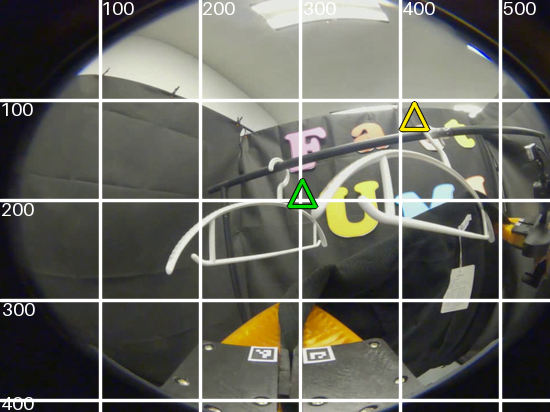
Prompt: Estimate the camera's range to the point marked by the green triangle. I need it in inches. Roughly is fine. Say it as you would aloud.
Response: Forty-four inches.

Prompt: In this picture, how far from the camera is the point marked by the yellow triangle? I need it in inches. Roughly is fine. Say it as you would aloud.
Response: Thirty-two inches.

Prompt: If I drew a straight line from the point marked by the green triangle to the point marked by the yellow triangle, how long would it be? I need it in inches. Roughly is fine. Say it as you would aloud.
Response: Forty inches.

